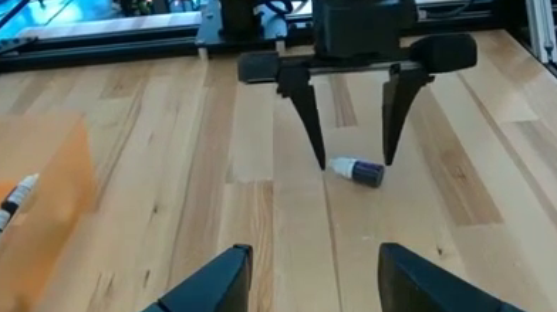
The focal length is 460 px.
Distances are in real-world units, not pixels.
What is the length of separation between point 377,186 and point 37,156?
31.4 centimetres

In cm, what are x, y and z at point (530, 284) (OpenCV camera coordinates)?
(16.7, 8.5, 30.0)

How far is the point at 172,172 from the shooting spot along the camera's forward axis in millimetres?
437

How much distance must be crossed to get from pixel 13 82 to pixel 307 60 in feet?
1.54

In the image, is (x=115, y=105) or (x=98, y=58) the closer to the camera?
(x=115, y=105)

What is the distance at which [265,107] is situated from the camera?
522 mm

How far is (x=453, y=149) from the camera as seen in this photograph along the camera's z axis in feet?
1.41

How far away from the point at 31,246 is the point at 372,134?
12.43 inches

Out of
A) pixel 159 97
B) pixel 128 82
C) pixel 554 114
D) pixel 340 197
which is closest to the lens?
pixel 340 197

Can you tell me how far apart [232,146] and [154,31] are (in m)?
0.33

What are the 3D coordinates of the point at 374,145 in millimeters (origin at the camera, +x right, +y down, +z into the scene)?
(92, -10, 445)

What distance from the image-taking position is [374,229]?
35.4cm

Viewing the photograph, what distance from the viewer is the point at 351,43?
1.043 feet

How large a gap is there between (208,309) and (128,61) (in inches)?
25.28

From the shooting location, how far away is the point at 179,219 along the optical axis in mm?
381

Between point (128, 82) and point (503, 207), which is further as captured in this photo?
point (128, 82)

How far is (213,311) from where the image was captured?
70mm

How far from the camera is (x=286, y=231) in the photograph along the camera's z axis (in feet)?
1.18

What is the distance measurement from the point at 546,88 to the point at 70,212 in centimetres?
49.6

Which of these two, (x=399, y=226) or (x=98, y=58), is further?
(x=98, y=58)

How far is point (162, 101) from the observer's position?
0.56m

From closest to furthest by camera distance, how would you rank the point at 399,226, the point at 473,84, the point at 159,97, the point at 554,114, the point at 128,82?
the point at 399,226 → the point at 554,114 → the point at 473,84 → the point at 159,97 → the point at 128,82

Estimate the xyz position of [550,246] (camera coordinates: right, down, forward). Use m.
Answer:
(0.195, 0.065, 0.326)
